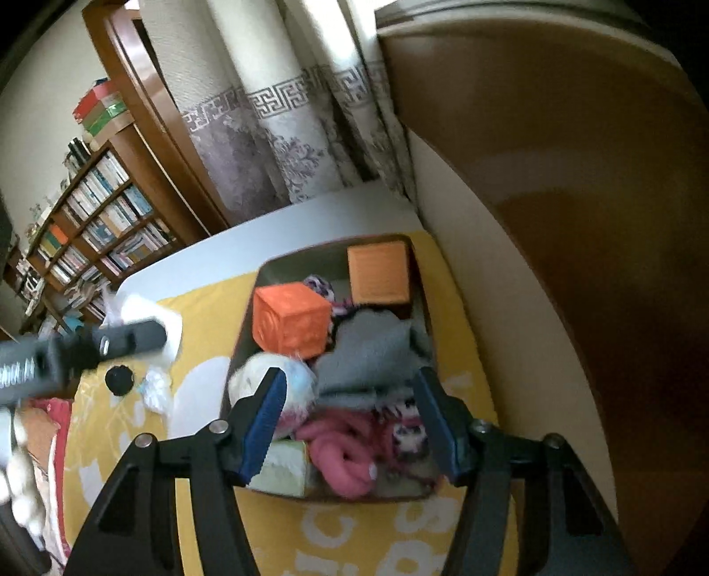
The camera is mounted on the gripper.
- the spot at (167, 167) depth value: 111.7 cm
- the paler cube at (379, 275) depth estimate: 23.9 cm
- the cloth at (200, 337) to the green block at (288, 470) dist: 25.4 cm
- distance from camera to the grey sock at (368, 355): 15.7 cm
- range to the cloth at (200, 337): 34.3 cm
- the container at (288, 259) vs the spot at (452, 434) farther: the container at (288, 259)
